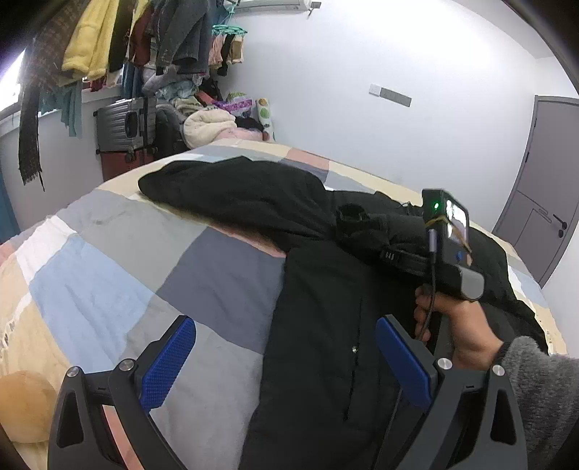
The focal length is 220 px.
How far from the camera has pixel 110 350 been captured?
17.3 centimetres

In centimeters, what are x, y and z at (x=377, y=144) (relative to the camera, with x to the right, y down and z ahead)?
(74.3, -88.5, 157.2)

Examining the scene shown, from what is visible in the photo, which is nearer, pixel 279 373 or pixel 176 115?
pixel 279 373

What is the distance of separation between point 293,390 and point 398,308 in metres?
0.172

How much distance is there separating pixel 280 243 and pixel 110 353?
29.2 cm

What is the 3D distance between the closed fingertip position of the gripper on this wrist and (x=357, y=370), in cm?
10.9

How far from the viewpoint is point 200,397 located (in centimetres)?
16.8

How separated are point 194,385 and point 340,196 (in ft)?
1.503

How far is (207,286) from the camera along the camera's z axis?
27.7 centimetres

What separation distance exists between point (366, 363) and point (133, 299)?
281 mm

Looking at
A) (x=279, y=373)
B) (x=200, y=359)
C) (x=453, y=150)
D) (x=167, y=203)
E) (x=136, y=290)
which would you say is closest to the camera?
(x=279, y=373)

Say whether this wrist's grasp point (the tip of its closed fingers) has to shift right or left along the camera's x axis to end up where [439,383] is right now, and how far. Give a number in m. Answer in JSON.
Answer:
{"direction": "right", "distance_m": 0.054}

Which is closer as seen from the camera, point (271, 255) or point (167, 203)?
point (271, 255)

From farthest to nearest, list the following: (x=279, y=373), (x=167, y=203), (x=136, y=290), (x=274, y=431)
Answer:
(x=167, y=203), (x=136, y=290), (x=279, y=373), (x=274, y=431)

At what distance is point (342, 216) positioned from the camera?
331 millimetres

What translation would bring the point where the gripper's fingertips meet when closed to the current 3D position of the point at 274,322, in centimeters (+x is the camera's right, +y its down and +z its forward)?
(-1.2, 3.5, 8.2)

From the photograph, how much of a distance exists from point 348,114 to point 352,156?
373 mm

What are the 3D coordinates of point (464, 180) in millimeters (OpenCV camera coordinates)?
(1538, -625, 1400)

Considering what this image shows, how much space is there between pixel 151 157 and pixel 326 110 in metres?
1.476

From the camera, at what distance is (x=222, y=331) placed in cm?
23.2

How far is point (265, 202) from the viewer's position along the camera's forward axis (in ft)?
1.222

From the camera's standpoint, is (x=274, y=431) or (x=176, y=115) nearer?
(x=274, y=431)

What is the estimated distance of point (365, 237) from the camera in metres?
0.298

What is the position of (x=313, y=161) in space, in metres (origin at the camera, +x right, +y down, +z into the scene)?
(0.110, -0.376, 0.865)

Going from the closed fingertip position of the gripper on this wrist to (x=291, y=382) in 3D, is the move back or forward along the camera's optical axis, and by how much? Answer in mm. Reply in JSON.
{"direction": "forward", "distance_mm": 23}

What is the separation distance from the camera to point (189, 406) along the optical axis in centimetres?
15.8

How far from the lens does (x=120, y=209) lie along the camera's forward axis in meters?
0.379
